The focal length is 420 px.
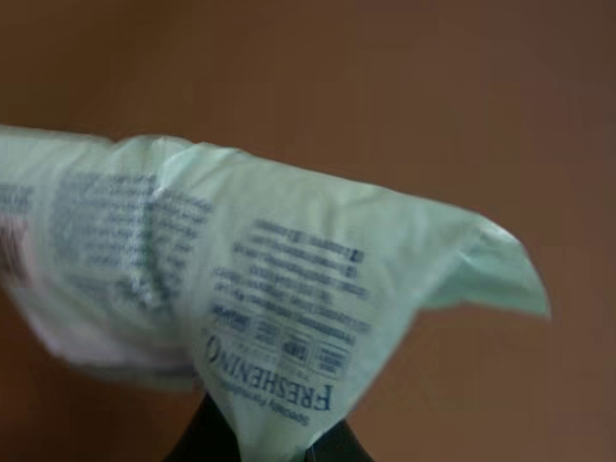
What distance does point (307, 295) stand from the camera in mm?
74

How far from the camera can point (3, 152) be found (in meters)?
0.096

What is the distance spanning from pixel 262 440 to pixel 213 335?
2.0 centimetres

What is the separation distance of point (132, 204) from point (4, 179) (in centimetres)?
3.5

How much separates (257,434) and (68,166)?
2.94 inches

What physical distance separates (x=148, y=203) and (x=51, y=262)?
1.07 inches

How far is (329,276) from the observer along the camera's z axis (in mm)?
75

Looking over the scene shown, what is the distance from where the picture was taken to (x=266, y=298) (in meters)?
0.074

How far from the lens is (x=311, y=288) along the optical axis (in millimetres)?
74

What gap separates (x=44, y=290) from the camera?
92mm

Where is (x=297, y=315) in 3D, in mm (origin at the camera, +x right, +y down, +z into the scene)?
(-2, 15, 73)

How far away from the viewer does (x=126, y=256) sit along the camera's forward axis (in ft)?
0.282

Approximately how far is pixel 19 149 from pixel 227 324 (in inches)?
2.82

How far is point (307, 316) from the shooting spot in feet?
0.238

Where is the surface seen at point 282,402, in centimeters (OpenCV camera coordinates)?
(-0.4, 2.8, 6.8)

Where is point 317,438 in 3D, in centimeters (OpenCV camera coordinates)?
(0.1, 3.1, 6.2)

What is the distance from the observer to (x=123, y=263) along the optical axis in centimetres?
8.5
